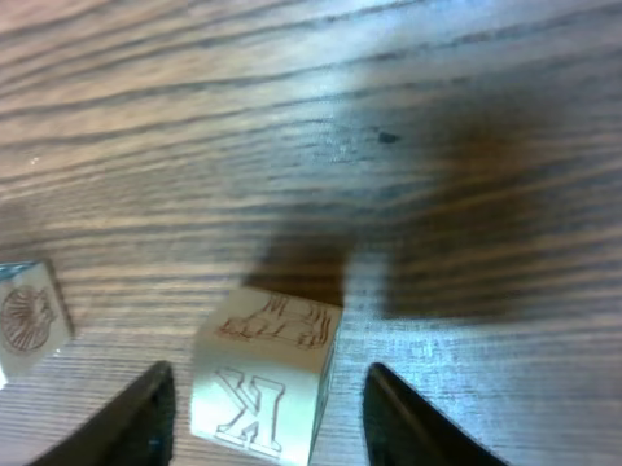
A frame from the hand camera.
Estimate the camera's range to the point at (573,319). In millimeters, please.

103mm

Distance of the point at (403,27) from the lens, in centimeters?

9.2cm

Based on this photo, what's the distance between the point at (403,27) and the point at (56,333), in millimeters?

139mm

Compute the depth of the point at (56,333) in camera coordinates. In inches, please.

5.3in

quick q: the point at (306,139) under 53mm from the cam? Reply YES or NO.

NO

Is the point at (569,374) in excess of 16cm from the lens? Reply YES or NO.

NO

